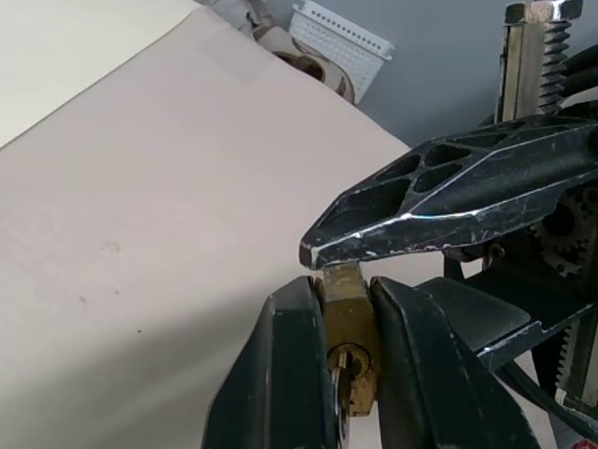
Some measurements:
How far from the surface at (355, 15) is the surface at (521, 143)? Round it.
Approx. 0.95 m
How far from the surface at (96, 414) is the surface at (246, 85)? Round it.
Approx. 0.34 m
How far from the surface at (74, 409) is the surface at (371, 193)? Round it.
Approx. 0.15 m
Estimate how far from the lens the surface at (74, 409) is. Round it.
Approx. 0.19 m
From the camera's point of view, is the surface at (355, 15) more than 2 m away?
No
Tell me how far into the scene the surface at (96, 414) sits, measured from the camera. Round it.
Approx. 0.19 m
